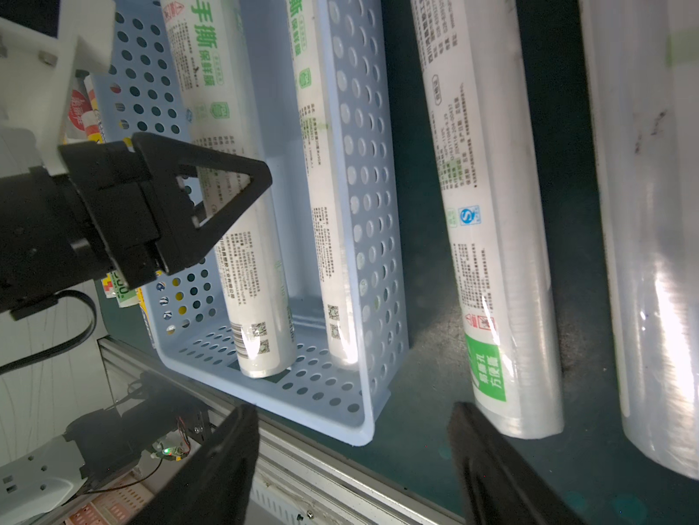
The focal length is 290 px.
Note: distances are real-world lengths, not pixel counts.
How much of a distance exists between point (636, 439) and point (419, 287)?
13.5 cm

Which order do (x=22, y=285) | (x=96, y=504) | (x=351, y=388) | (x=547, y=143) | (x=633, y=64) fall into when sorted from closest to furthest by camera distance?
(x=633, y=64) → (x=22, y=285) → (x=547, y=143) → (x=351, y=388) → (x=96, y=504)

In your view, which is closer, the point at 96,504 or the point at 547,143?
the point at 547,143

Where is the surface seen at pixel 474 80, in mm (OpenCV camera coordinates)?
(60, -81, 140)

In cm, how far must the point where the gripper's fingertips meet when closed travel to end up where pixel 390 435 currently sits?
20.8

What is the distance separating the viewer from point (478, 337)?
6.60 inches

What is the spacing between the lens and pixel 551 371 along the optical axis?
0.525ft

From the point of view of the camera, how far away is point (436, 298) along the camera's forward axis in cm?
22.3

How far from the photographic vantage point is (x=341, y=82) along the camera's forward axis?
5.80 inches

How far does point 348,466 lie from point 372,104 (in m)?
0.32

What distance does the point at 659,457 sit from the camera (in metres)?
0.14

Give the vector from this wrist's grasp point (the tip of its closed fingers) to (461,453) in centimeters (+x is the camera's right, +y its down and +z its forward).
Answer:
(2.9, 0.4, -0.7)

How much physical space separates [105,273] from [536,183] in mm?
228

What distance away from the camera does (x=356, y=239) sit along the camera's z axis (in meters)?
0.16

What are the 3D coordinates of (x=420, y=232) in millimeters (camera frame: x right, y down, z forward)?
(53, -21, 219)

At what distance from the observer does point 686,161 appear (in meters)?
0.11

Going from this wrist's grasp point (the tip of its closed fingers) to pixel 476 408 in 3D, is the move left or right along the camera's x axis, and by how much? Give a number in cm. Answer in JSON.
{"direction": "right", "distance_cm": 3.4}

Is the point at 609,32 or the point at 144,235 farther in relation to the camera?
the point at 144,235

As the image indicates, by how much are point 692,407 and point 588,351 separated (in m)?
0.06

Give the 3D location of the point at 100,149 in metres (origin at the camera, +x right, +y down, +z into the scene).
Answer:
(-0.123, -0.052, 0.143)

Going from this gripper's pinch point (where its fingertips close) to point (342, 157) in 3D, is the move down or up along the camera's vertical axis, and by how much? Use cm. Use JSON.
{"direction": "up", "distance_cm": 9.7}

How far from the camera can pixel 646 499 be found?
0.18 metres

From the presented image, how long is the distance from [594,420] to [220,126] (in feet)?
0.95

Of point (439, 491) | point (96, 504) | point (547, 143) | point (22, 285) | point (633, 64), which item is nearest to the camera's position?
point (633, 64)

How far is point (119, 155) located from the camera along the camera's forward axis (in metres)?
0.15

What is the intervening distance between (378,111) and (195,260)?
14.0cm

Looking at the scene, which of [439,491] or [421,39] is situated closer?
[421,39]
